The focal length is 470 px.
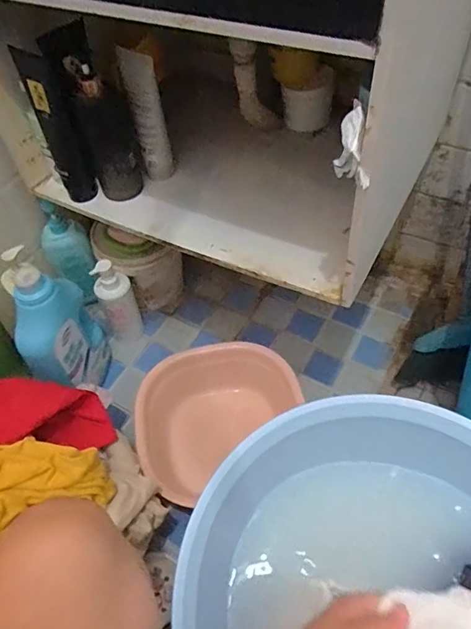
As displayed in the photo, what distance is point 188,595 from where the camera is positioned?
0.430 meters

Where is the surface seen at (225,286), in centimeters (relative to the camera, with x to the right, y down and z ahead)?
(-2.3, -6.1, 103.4)

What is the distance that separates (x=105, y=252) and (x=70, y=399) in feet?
1.205

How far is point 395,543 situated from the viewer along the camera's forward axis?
0.559 m

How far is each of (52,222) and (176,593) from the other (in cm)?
70.5

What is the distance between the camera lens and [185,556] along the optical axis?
44.5 centimetres

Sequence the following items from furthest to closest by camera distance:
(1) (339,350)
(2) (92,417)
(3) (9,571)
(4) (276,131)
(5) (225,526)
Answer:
(1) (339,350) → (4) (276,131) → (2) (92,417) → (5) (225,526) → (3) (9,571)

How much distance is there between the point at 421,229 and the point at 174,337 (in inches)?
22.76

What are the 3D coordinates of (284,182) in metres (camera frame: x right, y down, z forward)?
(0.081, -0.218, 0.770)

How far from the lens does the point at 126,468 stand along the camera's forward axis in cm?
69.7

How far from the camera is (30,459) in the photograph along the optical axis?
58.6cm

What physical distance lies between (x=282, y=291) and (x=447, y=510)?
0.579 meters

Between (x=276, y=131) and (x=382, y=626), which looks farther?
(x=276, y=131)

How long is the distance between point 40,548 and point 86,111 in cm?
56.0

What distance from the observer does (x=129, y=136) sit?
702 millimetres

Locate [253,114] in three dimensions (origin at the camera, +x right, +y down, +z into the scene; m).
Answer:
(0.029, -0.326, 0.763)

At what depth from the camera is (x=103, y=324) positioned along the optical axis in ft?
3.305

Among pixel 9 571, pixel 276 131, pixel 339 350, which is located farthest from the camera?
pixel 339 350

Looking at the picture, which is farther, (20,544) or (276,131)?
(276,131)

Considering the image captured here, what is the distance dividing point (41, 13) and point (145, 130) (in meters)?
0.194

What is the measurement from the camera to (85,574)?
33.5 cm

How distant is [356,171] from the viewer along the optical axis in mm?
428

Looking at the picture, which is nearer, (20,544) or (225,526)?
(20,544)
